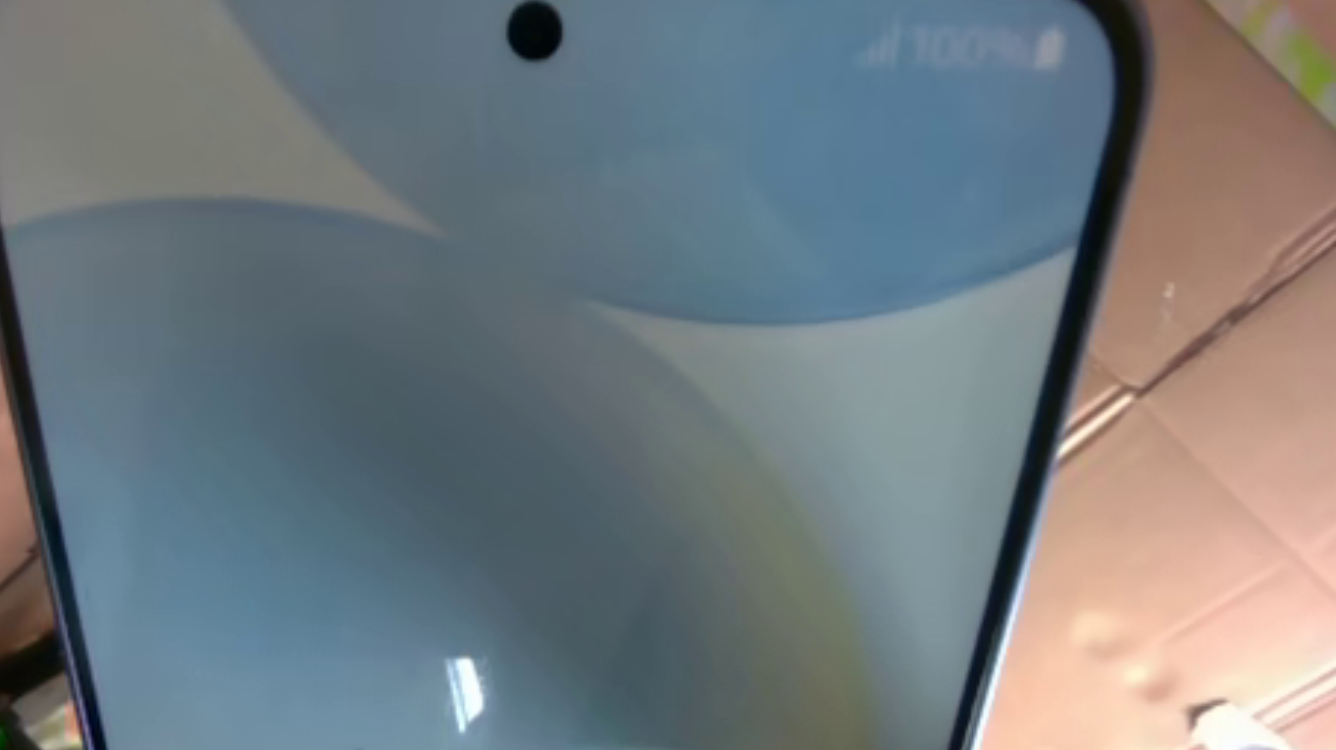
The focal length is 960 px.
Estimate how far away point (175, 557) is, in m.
0.073
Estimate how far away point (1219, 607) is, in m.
0.801
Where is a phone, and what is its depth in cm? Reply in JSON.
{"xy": [545, 301], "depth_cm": 6.5}
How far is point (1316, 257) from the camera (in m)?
0.707
